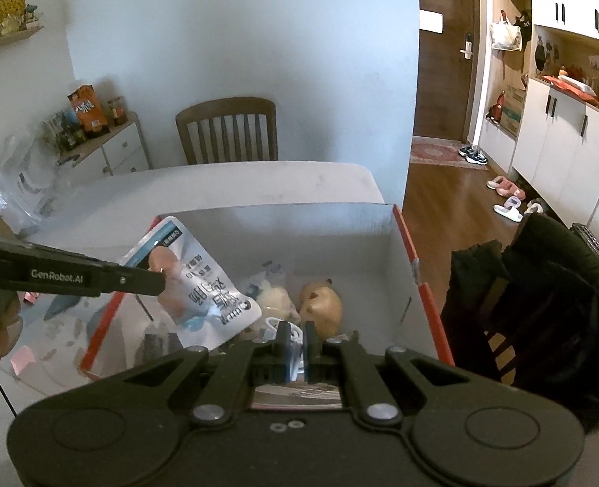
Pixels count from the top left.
distance camera to point <253, 104>: 1115mm
depth to point <532, 133>: 1555mm
depth offset point <253, 100> relative to point <437, 349>: 927mm
spatial distance point <281, 84> to point <236, 173>: 704mm
est. distance point <532, 133> to point <253, 100>: 1982mm
